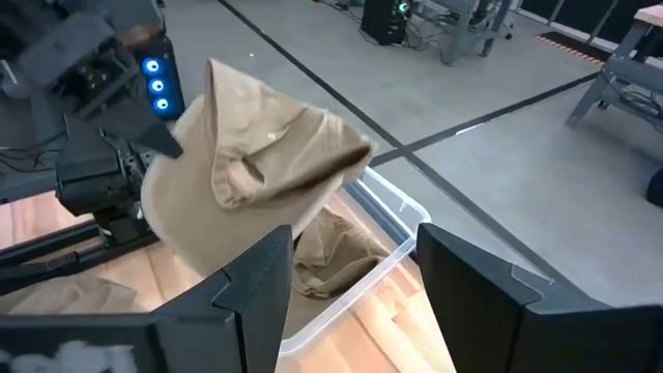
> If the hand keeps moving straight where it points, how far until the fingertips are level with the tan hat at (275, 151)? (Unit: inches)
6.4 inches.
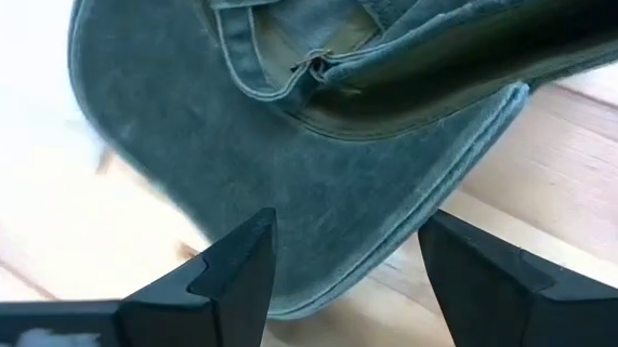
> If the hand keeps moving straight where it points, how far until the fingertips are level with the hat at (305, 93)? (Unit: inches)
2.1 inches.
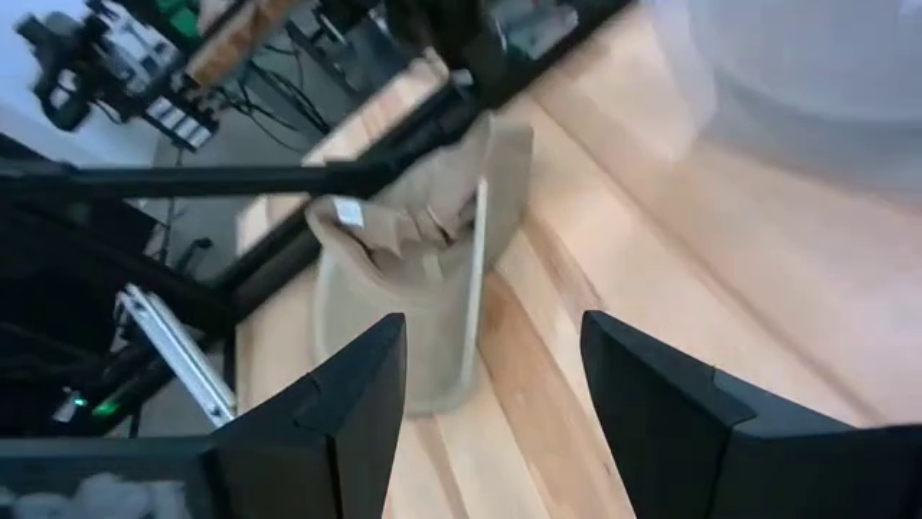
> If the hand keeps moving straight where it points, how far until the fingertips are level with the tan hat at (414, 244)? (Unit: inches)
10.2 inches.
